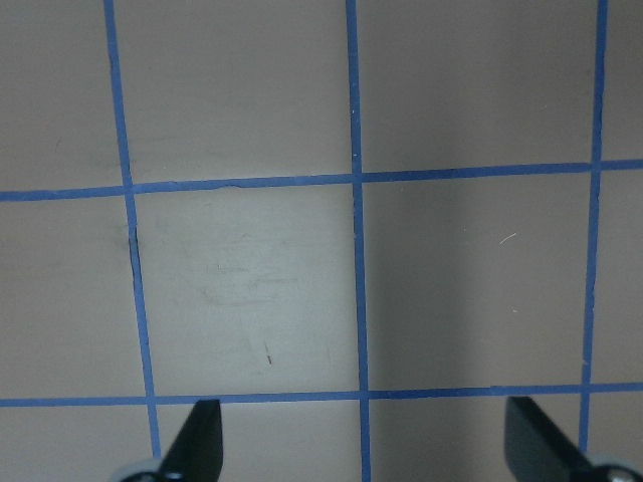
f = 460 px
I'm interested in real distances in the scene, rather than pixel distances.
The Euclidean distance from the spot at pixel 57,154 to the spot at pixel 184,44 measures 17.6cm.
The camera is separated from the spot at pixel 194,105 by 47.3cm.
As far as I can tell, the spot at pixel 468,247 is 48.5cm from the camera.
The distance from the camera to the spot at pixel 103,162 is 48.5cm.
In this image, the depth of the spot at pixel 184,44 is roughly 46.4cm.
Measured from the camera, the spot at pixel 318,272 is 49.5cm away.
